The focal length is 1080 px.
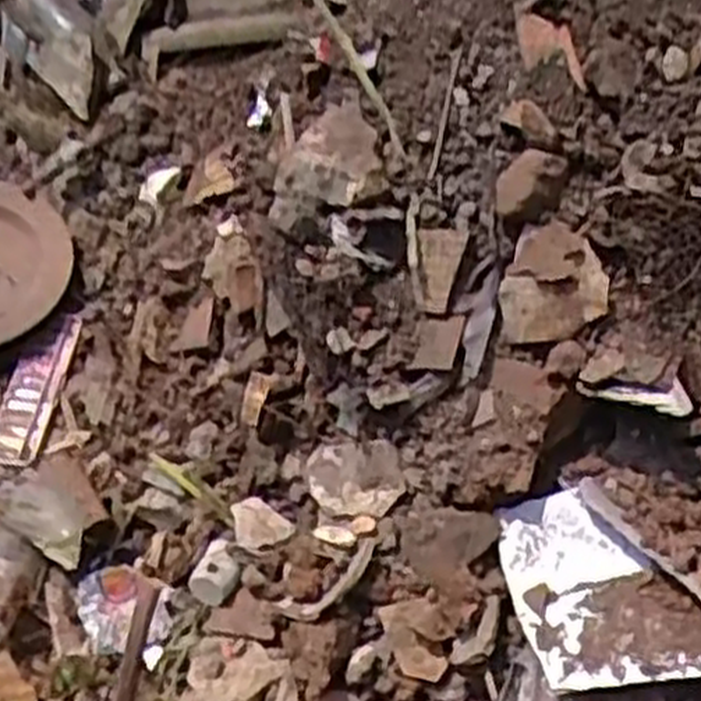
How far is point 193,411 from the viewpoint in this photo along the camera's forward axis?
2.983 ft

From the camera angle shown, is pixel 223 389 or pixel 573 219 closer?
pixel 573 219

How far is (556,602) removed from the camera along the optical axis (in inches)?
29.92

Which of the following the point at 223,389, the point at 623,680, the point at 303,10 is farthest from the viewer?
the point at 303,10

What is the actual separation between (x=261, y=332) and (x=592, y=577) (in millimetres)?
333

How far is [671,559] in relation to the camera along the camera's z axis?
0.73 meters

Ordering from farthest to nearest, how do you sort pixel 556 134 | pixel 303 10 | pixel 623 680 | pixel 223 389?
1. pixel 303 10
2. pixel 223 389
3. pixel 556 134
4. pixel 623 680

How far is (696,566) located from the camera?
0.72 meters

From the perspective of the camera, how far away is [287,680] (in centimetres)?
79.5

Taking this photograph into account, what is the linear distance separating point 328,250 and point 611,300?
211 millimetres

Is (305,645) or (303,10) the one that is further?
(303,10)

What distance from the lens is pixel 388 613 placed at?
30.90 inches

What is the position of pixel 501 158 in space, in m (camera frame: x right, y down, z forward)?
(0.111, -0.139, 0.802)

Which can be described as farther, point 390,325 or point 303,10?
point 303,10

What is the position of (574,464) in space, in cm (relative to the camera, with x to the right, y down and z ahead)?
(17.0, 8.6, 79.9)

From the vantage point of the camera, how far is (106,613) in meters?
0.86

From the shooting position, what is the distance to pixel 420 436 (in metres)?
0.81

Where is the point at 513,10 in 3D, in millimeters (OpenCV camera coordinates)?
(122, -249, 823)

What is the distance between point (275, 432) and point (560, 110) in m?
0.33

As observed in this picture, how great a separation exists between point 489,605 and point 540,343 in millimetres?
196

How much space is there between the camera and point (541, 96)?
2.621 feet

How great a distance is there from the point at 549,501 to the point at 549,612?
0.281 feet

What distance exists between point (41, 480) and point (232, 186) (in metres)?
0.30
